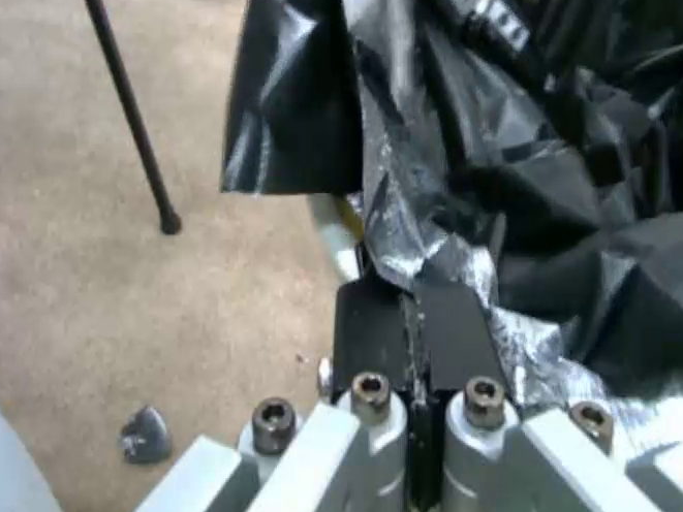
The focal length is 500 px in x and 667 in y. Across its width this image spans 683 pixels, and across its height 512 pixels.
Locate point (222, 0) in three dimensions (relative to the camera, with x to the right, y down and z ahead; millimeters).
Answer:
(-349, -566, 1477)

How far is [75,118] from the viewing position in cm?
98.6

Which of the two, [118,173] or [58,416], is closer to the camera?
[58,416]

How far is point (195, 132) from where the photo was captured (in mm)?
1057

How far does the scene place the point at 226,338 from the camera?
2.455 feet

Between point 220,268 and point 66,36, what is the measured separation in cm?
67.1

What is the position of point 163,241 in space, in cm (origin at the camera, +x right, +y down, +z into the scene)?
(-29.4, -1.9, 84.3)

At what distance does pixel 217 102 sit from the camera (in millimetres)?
1142

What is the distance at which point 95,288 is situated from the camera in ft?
2.477

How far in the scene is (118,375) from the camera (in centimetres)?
67.8

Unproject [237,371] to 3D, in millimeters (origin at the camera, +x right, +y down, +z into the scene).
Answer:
(-146, 121, 714)

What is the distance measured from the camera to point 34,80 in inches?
40.82

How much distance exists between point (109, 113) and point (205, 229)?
328mm

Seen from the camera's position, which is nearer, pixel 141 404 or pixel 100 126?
pixel 141 404

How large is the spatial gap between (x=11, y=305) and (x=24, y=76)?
495mm

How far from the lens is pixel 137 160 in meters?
0.950

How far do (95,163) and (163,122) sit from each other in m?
0.179

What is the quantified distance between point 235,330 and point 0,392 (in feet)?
0.959

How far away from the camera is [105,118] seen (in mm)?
1007

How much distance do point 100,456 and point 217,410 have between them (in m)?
0.140
